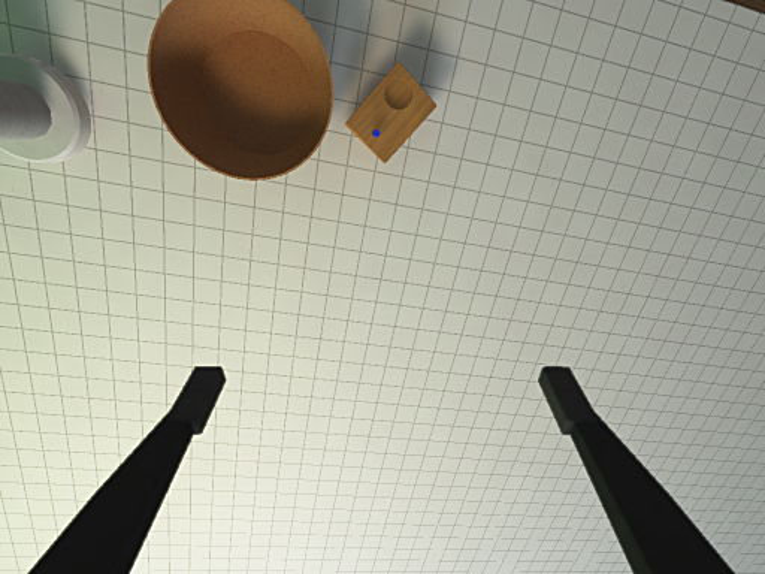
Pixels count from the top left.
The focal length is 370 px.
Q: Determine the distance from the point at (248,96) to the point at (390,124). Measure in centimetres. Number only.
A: 14.3
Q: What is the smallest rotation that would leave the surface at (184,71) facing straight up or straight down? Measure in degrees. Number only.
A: 66
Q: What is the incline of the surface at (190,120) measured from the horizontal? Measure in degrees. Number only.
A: 70
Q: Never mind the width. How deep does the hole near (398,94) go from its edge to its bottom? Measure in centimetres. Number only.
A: 0.5
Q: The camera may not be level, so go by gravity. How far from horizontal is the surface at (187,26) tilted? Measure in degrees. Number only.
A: 75
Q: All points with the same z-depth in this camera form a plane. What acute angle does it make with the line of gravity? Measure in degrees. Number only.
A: 67
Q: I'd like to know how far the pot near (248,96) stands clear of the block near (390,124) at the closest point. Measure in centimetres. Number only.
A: 1.5
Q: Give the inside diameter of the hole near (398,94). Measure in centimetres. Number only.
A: 2.6
